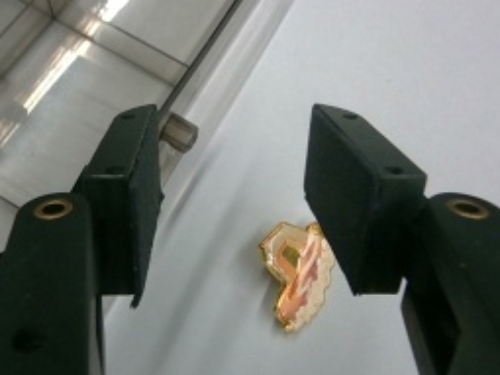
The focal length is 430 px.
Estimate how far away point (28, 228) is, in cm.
6.9
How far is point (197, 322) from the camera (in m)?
0.14
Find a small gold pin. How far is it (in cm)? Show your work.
Pixel: (297, 256)
Opposite edges: (290, 224), (312, 316)
Apparent span = sqrt((312 - 290)^2 + (316 - 224)^2) = 95 px
Physical span: about 3.2 cm
Depth = focal length * physical span / apparent span = 430 * 3.2 / 95 = 14.5 cm
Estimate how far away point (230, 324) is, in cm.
14.0
